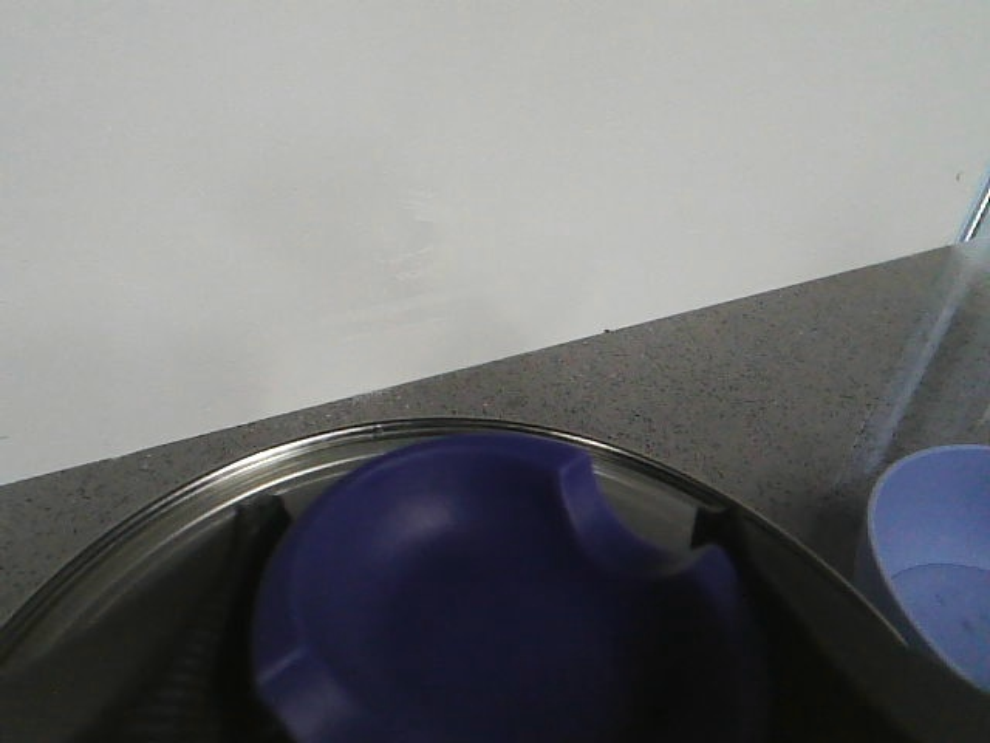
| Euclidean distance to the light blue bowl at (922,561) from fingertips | 0.30 m. |
